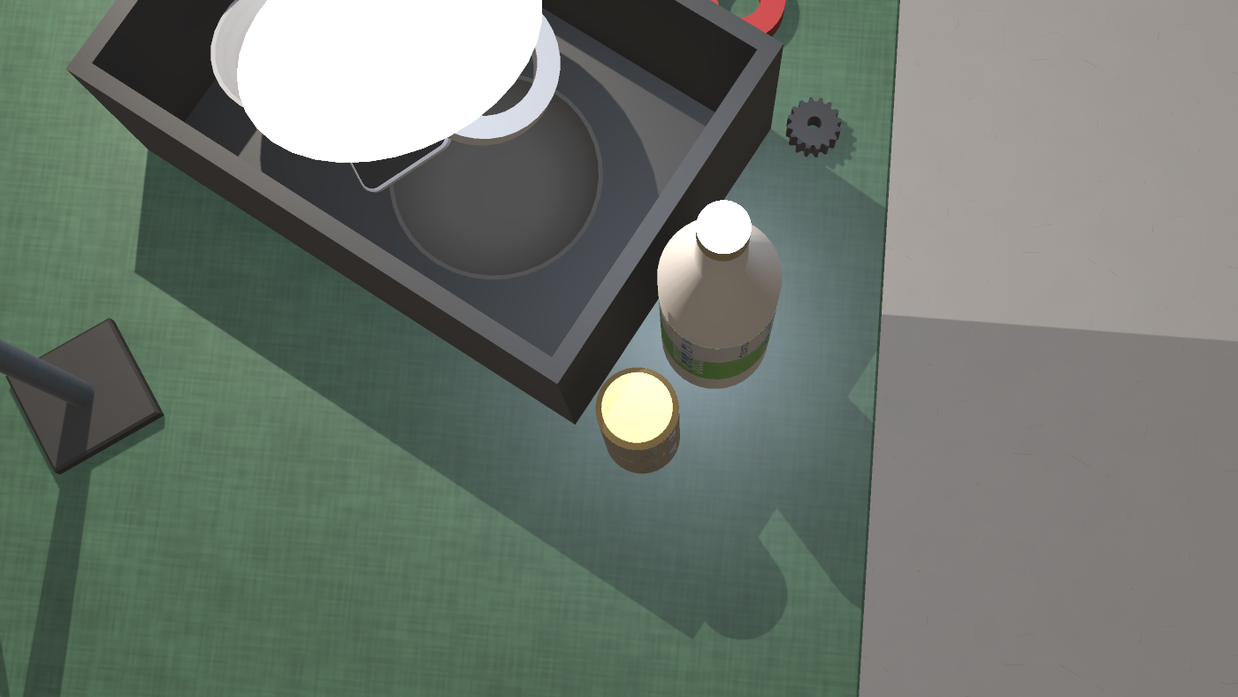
- Is the gear located at <817, 118> further back in the scene than the bottle located at <718, 296>?
- Yes
- Find which of the bowl located at <506, 195> and the can located at <638, 419> lies farther from the camera.
- The bowl
- How far away does the spot at <152, 401> sit from the point where this was shot? A rough figure will do.
- 1.2 m
- please estimate depth for the spot at <1148, 130>
A rough figure will do.
- 2.2 m
- I need to know which of the spot at <915, 309> and the spot at <577, 217> is farther from the camera.
- The spot at <915, 309>
- What's the camera depth reading for the spot at <447, 159>? A rough figure will do.
- 1.2 m
- Please identify which of the spot at <567, 287> and the spot at <1109, 430> is nearest the camera.
- The spot at <567, 287>
